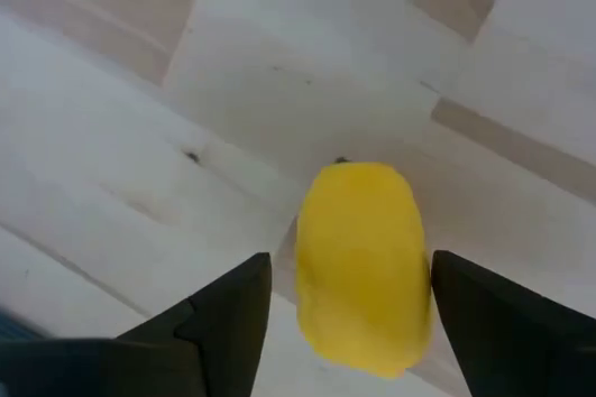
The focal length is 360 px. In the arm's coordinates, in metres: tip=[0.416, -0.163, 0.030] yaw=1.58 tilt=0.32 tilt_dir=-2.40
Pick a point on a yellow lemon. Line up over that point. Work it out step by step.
Yellow lemon: at (361, 242)
Spot straight below the gripper: (351, 269)
Offset right in the image: about 0.003 m
Offset up in the image: about 0.008 m
Image right, in the arm's axes = (cos(yaw), sin(yaw)) = (cos(1.58), sin(1.58)) = (-0.009, 1.000)
Image up, in the arm's axes = (-sin(yaw), cos(yaw)) = (-1.000, -0.009)
Move = offset right * image right + offset up * image up = 0.003 * (-0.009, 1.000) + 0.008 * (-1.000, -0.009) = (-0.008, 0.003) m
Target = tip + move = (0.416, -0.163) + (-0.008, 0.003) = (0.408, -0.160) m
Distance to move = sqrt((-0.008)^2 + 0.003^2) = 0.009 m
Already lined up (within 0.02 m)? 0.009 < 0.02, so yes
